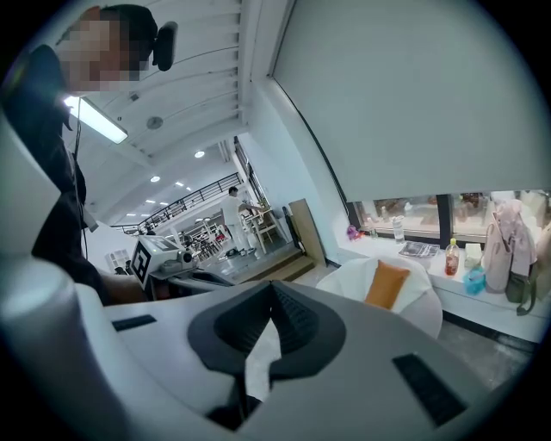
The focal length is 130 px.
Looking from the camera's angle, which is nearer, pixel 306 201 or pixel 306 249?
pixel 306 201

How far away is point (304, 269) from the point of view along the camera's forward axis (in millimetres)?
1822

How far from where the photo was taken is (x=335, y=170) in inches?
48.40

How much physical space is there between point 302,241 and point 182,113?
9.346 feet

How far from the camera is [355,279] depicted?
0.82 meters

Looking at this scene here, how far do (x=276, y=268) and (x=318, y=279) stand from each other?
0.74 meters

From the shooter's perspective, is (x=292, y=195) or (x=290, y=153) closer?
(x=290, y=153)

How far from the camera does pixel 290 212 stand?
2300 mm

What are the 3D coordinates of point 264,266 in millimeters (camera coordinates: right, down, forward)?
(-161, 817, 2137)

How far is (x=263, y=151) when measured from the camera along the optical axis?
2.08m

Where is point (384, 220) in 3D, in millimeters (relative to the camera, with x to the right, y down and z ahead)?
(1177, 24, 1146)

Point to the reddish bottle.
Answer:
(448,256)

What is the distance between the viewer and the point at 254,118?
1.74 metres

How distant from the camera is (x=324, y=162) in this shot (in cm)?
127.8

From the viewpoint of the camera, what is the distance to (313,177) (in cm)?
126.2

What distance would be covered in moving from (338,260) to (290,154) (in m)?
1.38

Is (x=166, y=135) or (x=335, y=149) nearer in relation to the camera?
(x=335, y=149)

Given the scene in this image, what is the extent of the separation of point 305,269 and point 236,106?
9.642ft
